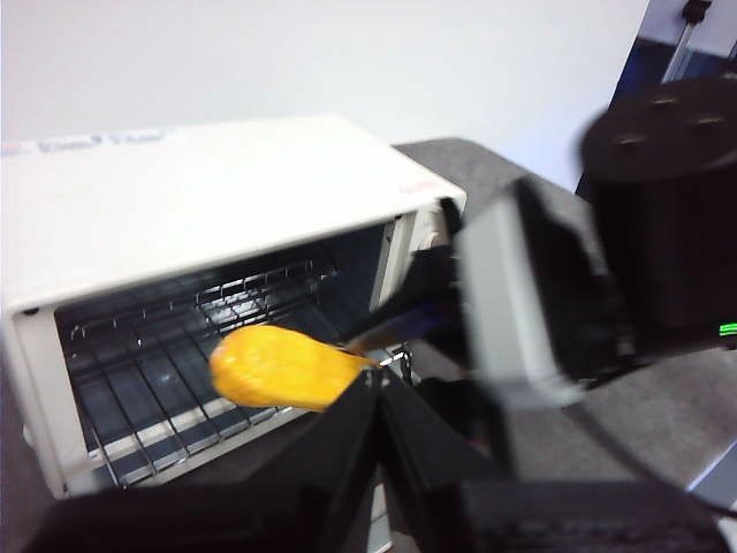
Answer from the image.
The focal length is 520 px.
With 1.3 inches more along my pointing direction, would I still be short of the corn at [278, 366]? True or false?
true
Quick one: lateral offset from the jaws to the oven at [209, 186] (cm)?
left: 12.7 centimetres
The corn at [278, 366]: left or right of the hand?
left
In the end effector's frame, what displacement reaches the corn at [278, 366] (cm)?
left: 4.0 centimetres; down: 3.3 centimetres; forward: 7.3 centimetres
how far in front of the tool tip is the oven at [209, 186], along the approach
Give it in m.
0.287 metres
